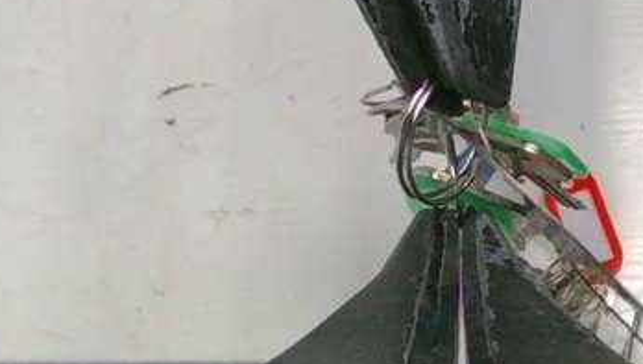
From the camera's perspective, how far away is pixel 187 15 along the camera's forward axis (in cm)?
41.4

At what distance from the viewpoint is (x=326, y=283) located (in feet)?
1.172

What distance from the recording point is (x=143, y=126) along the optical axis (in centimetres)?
41.0

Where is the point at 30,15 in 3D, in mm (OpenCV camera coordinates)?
(-150, -88, 451)

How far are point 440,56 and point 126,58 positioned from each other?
32.6cm

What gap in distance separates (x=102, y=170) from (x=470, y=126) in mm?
312

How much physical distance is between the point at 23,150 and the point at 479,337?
15.17 inches

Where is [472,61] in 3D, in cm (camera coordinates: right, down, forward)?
(2.4, -1.9, 12.4)

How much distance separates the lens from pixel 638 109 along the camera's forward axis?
1.049 ft

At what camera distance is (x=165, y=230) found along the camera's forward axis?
0.394 metres

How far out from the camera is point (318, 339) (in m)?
0.091

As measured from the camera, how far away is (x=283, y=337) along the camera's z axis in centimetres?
36.0

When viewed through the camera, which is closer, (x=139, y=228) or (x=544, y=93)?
(x=544, y=93)

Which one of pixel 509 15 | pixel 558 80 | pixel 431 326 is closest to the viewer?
pixel 431 326

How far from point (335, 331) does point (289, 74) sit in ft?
0.990

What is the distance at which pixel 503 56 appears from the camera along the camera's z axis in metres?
0.129

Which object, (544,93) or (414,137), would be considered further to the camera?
(544,93)
